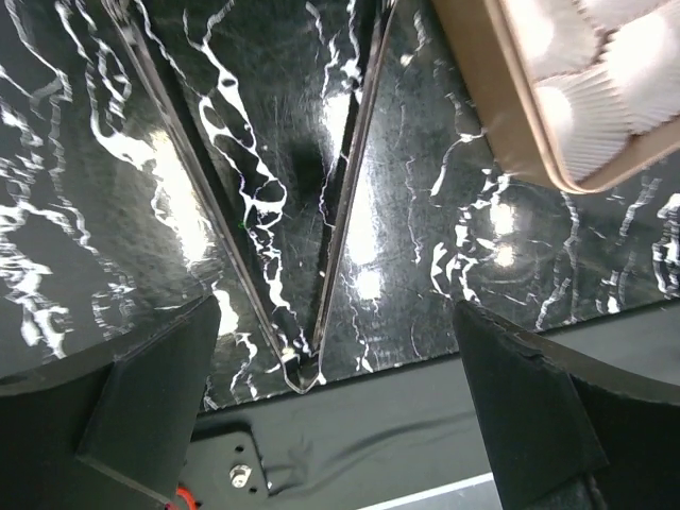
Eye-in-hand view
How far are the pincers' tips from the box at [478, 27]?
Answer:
Approx. 15.1 cm.
